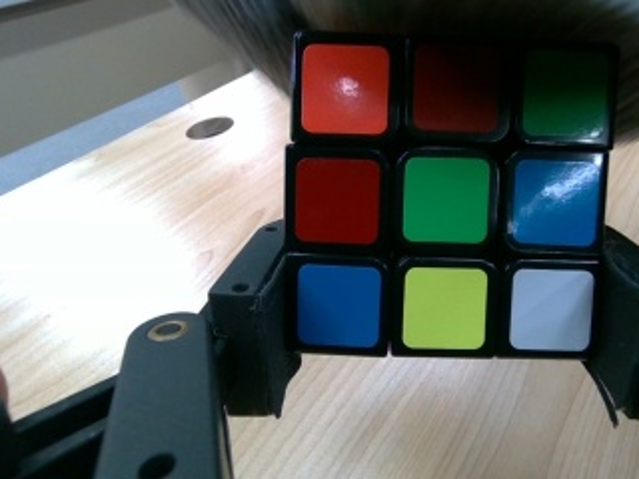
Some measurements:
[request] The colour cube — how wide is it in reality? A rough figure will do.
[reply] 6 cm.
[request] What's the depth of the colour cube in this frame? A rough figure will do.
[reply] 8 cm.
